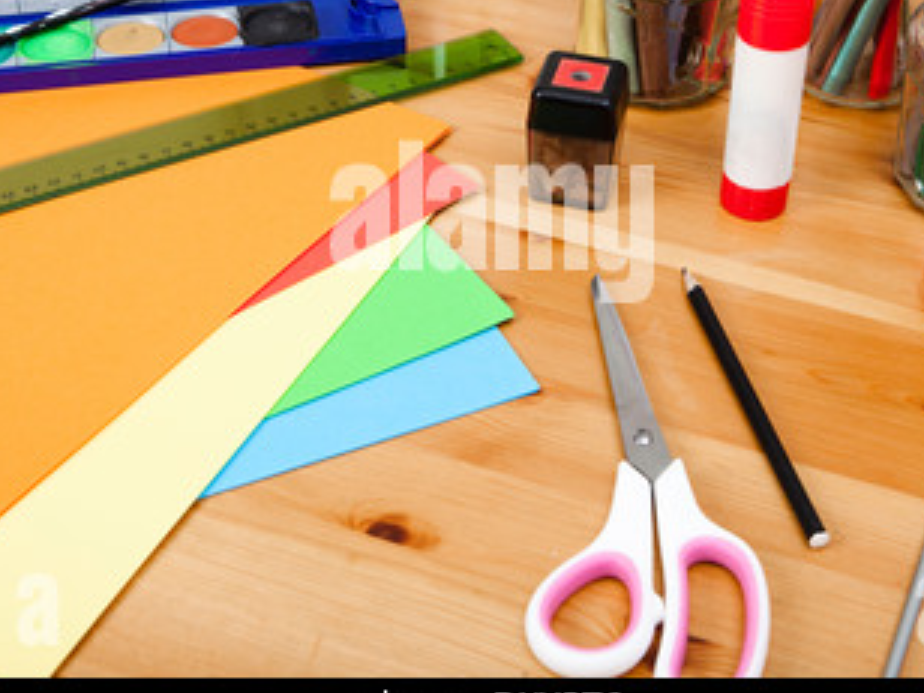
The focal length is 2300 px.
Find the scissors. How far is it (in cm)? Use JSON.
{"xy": [637, 538], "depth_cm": 75.4}
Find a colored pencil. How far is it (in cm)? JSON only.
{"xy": [757, 415], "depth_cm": 79.7}
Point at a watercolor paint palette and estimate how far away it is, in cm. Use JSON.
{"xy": [127, 37], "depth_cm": 95.9}
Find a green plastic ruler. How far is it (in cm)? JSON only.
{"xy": [169, 139], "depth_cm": 91.6}
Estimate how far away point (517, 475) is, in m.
0.785
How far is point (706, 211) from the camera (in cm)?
89.2
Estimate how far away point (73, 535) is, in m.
0.761
